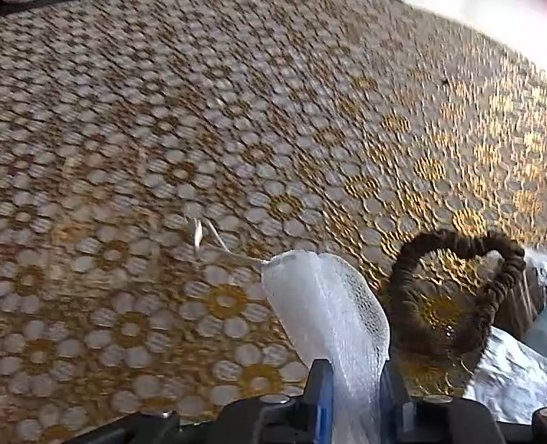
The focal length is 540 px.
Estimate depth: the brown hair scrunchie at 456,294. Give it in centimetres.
27.1 centimetres

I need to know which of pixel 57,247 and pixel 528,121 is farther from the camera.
Pixel 528,121

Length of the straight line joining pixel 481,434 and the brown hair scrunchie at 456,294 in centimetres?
20.1 centimetres

